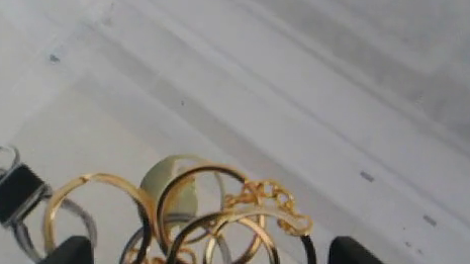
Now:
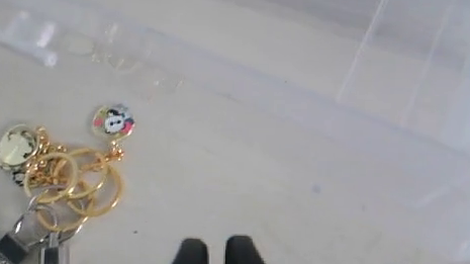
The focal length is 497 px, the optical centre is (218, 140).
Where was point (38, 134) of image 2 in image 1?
out of view
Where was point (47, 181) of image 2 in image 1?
out of view
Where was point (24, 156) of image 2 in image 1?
out of view
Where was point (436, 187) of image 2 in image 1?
out of view
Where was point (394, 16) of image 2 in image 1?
out of view
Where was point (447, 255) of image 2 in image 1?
out of view
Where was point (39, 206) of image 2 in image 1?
out of view
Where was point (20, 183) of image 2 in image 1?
out of view
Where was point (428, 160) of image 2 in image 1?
out of view
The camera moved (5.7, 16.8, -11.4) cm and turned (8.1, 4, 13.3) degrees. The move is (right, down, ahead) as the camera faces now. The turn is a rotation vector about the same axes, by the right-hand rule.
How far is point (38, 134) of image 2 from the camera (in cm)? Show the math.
Same point in image 1: out of view, so can't triangulate
Depth ≈ 28.5 cm
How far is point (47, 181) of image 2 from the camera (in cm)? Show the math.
Same point in image 1: out of view, so can't triangulate
Depth ≈ 27.3 cm
